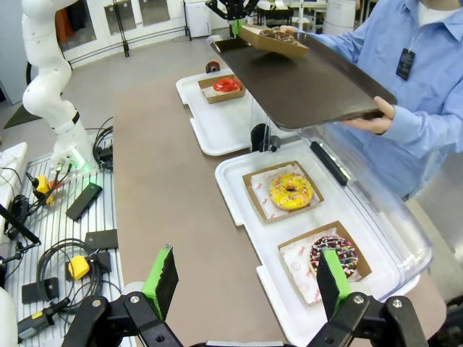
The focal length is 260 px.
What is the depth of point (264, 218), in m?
0.534
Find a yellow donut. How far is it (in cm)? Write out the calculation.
Position in the image: (290, 191)
Edge pixels: (270, 192), (312, 192)
Span in pixels = 312 - 270 = 42 px
True span ≈ 9.2 cm
Depth = focal length * true span / span in pixels = 260 * 9.2 / 42 = 57.0 cm
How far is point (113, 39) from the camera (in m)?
3.501
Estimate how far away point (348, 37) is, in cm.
65.7
